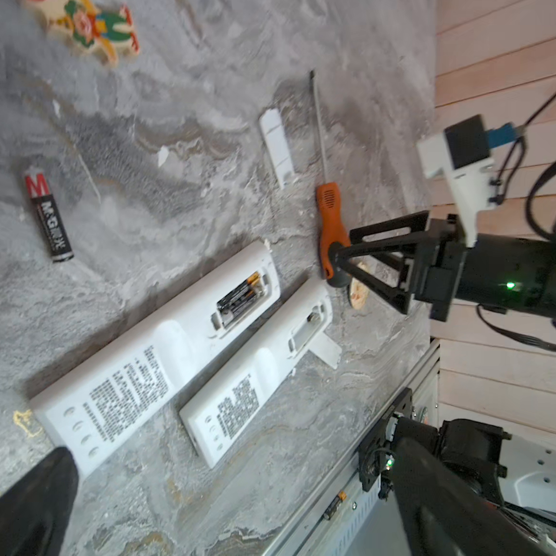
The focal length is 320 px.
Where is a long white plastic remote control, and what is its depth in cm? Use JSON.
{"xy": [96, 404], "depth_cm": 16.9}
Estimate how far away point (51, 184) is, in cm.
16.3
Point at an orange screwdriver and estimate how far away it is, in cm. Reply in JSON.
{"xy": [334, 236], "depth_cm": 33.0}
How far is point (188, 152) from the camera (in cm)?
22.0
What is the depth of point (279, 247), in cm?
29.8
